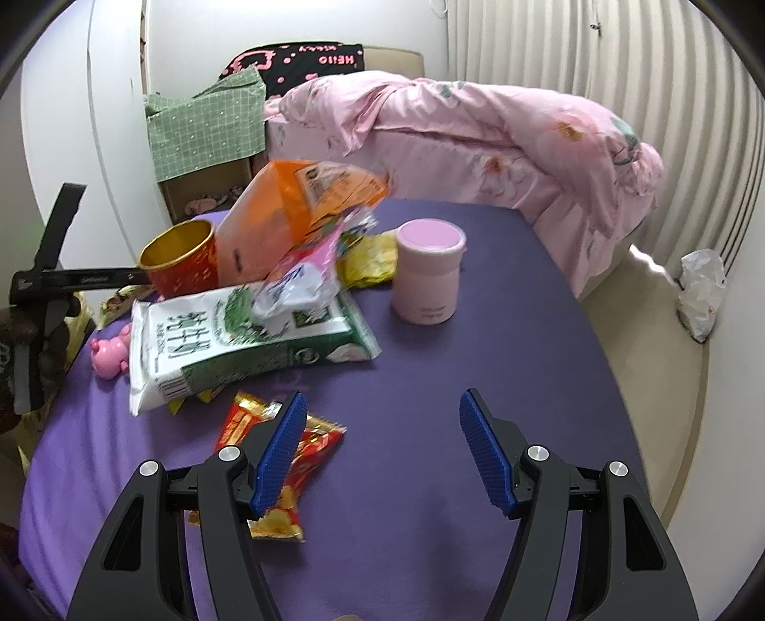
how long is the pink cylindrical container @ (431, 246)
That's around 8.0 cm.
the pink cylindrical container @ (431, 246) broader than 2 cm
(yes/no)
Yes
